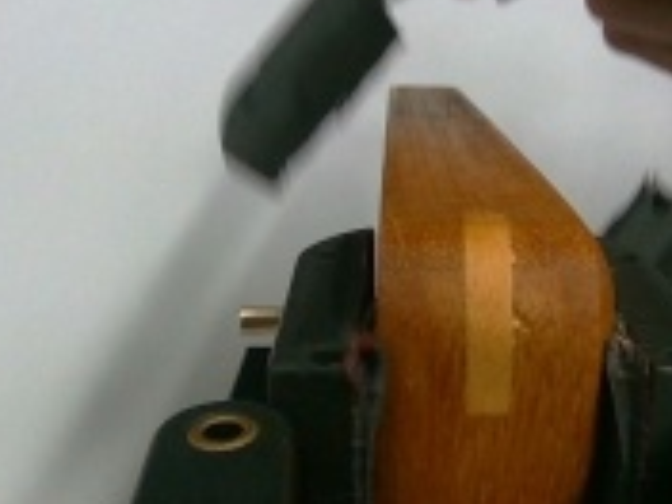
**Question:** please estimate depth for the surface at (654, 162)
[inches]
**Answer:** Around 14 in.

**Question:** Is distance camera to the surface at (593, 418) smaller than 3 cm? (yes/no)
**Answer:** no

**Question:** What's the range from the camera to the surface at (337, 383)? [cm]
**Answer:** Roughly 8 cm.

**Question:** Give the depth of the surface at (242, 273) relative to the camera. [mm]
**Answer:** Looks like 304 mm.

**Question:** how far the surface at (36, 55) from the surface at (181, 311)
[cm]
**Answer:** My estimate is 15 cm.

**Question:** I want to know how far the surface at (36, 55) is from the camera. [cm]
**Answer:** Somewhere near 37 cm.

